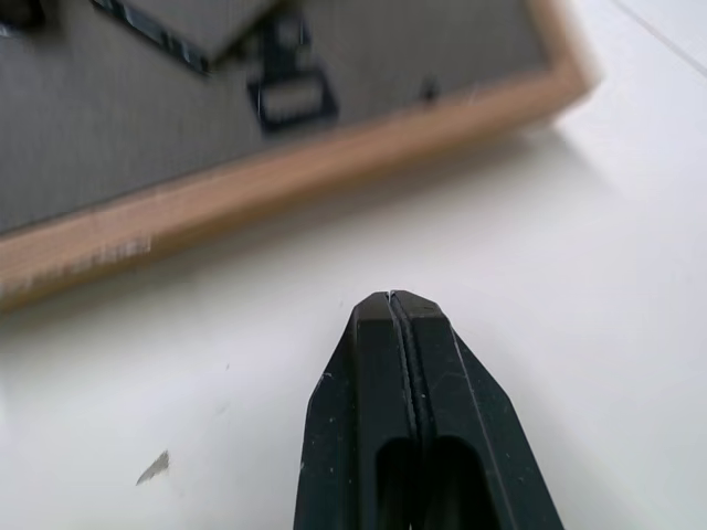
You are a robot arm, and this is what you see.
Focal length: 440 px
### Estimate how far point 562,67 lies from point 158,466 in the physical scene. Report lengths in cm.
Measured point to point, point 158,466 and point 562,67 are 15.8 cm apart.

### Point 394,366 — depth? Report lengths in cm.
Point 394,366 sits 6.6 cm from the camera.

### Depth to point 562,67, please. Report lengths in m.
The estimated depth of point 562,67 from the camera is 0.135 m.

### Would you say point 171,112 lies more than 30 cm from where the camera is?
No

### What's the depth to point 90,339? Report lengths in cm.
The distance from the camera to point 90,339 is 10.8 cm.

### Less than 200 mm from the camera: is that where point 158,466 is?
Yes

